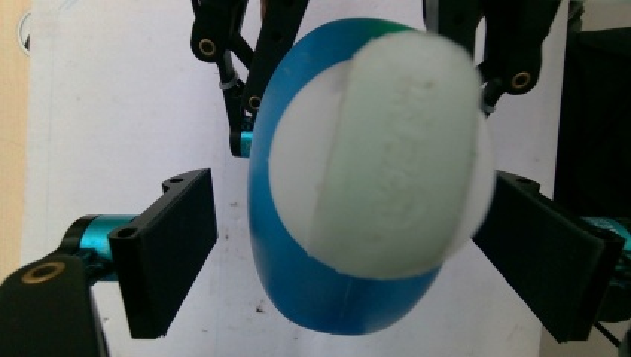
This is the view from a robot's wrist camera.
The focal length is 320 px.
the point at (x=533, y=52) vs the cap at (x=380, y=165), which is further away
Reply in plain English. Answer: The point at (x=533, y=52) is the farther one.
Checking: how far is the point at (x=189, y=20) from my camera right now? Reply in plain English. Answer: Roughly 0.305 m from the viewpoint.
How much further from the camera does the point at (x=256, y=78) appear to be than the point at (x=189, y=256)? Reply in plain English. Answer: Around 0.053 m, I think.
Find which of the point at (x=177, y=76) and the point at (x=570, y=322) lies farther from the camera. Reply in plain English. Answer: The point at (x=177, y=76) is farther.
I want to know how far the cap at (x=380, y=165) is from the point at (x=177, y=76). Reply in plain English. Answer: Estimated: 0.295 m.
